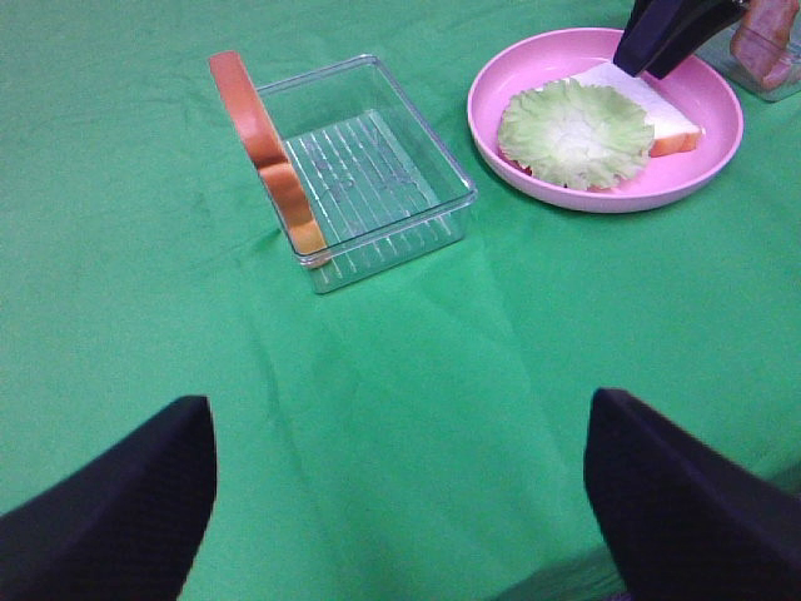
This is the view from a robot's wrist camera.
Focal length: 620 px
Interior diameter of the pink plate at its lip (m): 0.202
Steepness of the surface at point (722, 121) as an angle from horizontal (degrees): 46
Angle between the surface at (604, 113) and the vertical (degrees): 67
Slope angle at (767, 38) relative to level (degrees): 82
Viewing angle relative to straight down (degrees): 35
